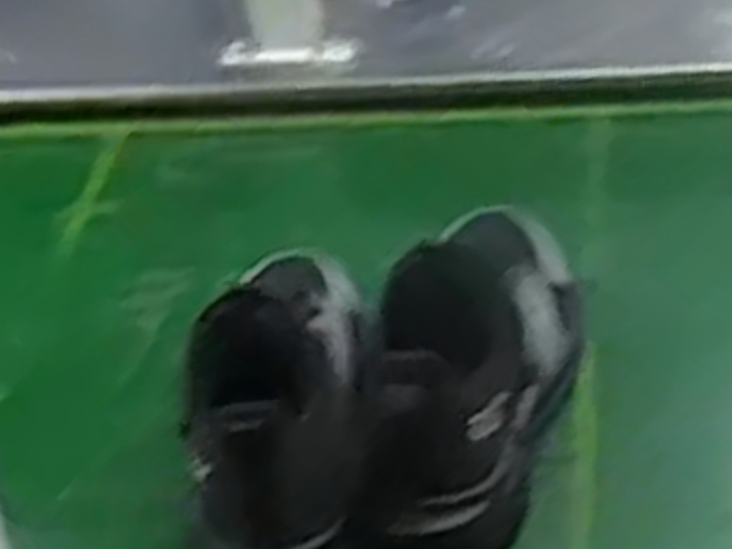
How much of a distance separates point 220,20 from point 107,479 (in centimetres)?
52.6

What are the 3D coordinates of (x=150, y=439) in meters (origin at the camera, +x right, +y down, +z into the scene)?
(-0.117, 0.089, 0.919)

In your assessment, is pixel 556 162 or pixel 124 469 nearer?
pixel 124 469

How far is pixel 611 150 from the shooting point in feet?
3.604

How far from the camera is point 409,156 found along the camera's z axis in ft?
3.765

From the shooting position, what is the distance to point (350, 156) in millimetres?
1156

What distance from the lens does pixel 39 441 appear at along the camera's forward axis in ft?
2.946

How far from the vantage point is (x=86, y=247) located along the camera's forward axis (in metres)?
1.056

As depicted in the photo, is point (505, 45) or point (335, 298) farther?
point (505, 45)

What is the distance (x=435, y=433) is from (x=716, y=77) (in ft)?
1.294

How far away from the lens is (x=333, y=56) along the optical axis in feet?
3.862

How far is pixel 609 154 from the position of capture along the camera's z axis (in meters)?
1.099

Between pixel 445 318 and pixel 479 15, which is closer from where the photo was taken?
pixel 445 318

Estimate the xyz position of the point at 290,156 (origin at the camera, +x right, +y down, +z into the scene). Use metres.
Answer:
(-0.051, -0.079, 1.151)

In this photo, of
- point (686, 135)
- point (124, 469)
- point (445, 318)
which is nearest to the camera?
point (445, 318)

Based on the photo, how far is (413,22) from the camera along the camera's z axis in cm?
130.0

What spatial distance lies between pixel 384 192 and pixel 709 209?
0.221 meters

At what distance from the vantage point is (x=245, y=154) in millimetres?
1155

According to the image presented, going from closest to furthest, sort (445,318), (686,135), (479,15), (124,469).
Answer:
(445,318)
(124,469)
(686,135)
(479,15)

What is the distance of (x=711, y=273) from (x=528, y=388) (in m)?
0.339

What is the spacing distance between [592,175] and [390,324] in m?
0.385

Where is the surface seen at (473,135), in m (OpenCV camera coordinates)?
(0.072, -0.092, 1.132)

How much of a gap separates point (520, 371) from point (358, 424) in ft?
0.278
